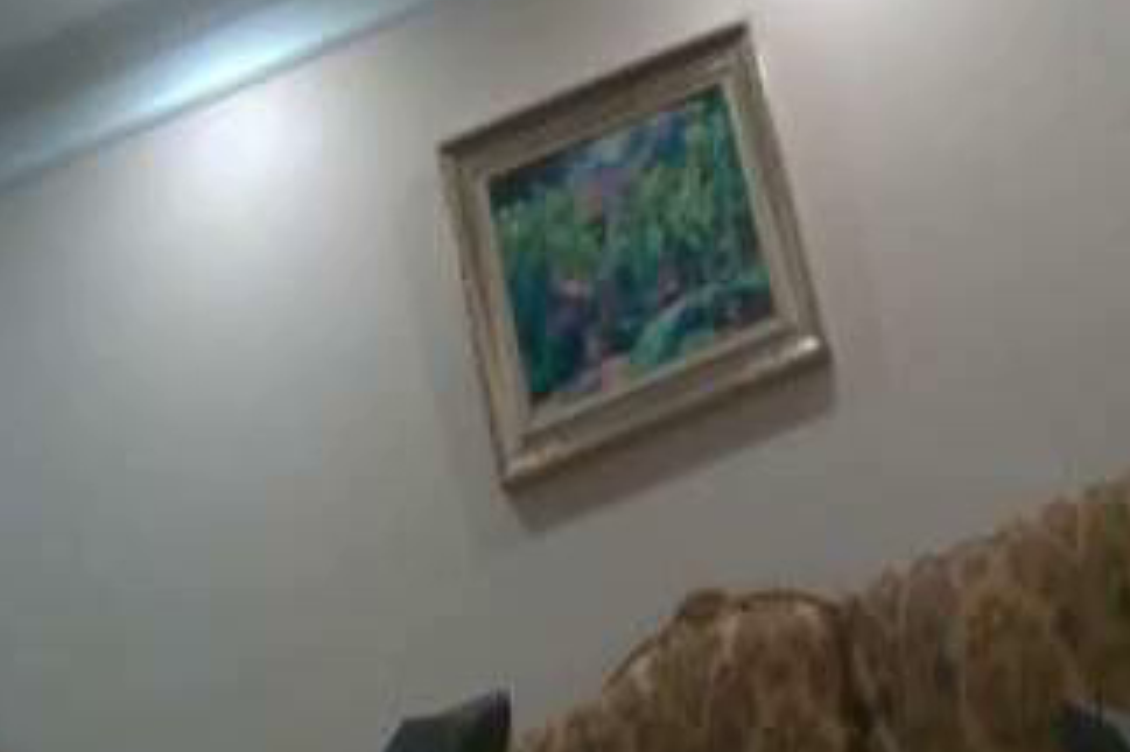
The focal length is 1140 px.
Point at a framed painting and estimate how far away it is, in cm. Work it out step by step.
Pixel: (638, 292)
Endpoints: (467, 294), (792, 212)
Size in the image = √((792 − 467)² + (294 − 212)²) = 335 px
Real size ≈ 80.9 cm
Distance = focal length × real size ÷ size in the image = 1140 × 80.9 ÷ 335 = 275.3 cm
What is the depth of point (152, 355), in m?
2.81
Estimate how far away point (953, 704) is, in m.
2.22
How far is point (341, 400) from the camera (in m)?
2.77
